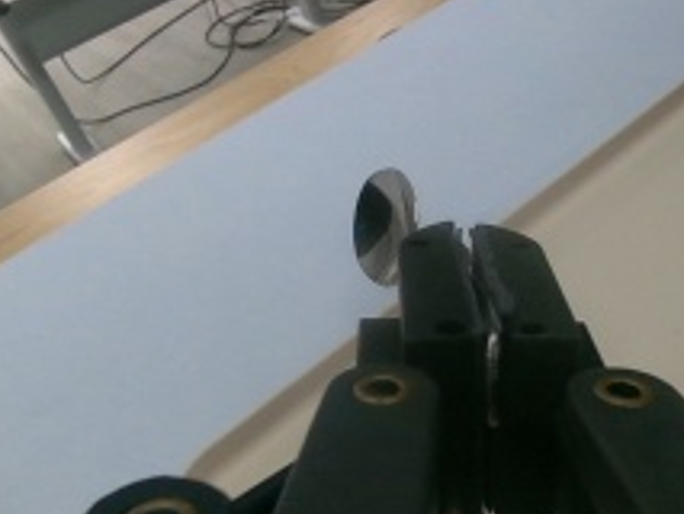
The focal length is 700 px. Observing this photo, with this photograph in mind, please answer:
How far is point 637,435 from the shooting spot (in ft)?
0.220

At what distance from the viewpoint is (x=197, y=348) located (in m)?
0.338

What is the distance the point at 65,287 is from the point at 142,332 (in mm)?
71

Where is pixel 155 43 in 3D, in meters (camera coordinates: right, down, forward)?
(-0.593, -0.686, 2.375)

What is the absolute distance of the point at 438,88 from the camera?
452mm

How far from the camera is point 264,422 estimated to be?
0.284 m

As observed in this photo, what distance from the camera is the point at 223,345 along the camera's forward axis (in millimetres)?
334

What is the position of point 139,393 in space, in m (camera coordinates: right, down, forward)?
(-0.091, 0.063, 0.325)

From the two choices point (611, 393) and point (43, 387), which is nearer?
point (611, 393)

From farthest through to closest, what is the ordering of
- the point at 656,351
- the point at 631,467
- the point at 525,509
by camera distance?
the point at 656,351 → the point at 525,509 → the point at 631,467

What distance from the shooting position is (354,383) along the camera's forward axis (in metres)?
0.079

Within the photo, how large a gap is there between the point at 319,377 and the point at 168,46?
88.11 inches

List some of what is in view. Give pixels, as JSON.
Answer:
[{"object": "spoon", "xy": [383, 223]}]

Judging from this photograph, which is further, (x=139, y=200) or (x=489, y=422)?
(x=139, y=200)

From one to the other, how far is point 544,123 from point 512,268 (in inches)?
12.44

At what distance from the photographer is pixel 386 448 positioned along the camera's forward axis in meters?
0.068

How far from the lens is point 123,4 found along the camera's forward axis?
5.744ft

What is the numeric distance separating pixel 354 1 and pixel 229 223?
194.5 cm
